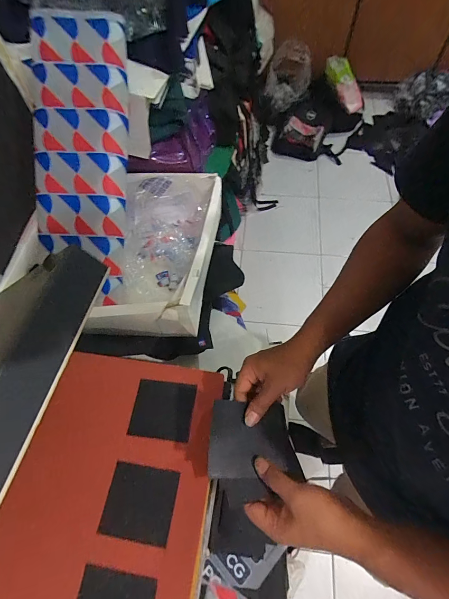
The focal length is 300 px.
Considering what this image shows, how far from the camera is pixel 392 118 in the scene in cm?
196.9

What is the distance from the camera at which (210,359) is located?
79.2 centimetres

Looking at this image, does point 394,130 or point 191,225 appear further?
point 394,130

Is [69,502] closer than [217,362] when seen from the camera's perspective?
Yes

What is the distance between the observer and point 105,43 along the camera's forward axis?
1.887 ft

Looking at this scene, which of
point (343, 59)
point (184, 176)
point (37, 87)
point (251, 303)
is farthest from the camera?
point (343, 59)

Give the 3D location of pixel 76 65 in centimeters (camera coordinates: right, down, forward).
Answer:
(-28.3, -44.9, 58.0)

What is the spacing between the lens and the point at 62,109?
586 mm

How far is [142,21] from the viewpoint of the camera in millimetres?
632

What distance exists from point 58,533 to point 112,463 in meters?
0.103

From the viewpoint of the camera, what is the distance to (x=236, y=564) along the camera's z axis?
0.505 meters

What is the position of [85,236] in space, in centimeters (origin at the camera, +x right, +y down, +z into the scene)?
(-28.5, -12.8, 61.9)

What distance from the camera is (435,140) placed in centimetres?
183.1

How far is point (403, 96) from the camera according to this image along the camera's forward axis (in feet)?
6.468

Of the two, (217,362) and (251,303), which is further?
(251,303)

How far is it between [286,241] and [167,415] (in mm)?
1305

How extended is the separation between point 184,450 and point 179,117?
2.493 ft

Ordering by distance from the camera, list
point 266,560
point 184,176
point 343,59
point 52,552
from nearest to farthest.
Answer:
point 52,552
point 266,560
point 184,176
point 343,59

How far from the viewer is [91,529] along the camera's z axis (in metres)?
0.417

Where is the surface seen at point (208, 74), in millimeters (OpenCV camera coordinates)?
(-44, -618, 828)

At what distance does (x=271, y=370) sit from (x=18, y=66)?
784 mm

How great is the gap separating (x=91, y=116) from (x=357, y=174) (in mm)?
1684

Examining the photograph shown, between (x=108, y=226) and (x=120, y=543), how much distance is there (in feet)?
1.758
